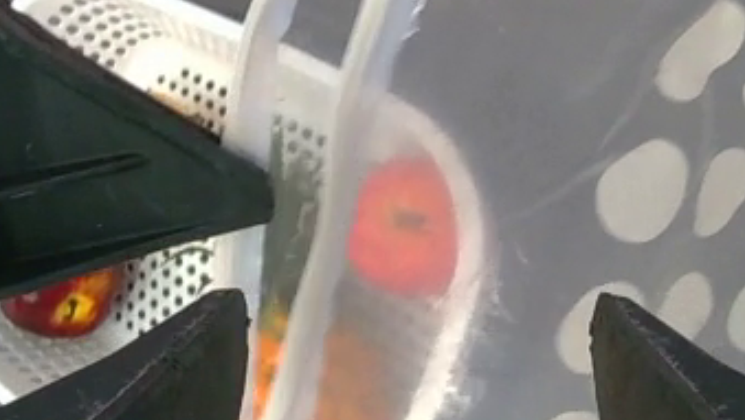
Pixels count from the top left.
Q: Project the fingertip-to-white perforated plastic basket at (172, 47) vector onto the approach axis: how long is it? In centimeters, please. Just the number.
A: 34.1
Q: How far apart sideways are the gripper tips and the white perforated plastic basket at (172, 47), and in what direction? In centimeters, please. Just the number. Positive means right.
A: -16.2
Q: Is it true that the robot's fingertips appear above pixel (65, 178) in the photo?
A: no
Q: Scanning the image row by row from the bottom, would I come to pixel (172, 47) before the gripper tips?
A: no
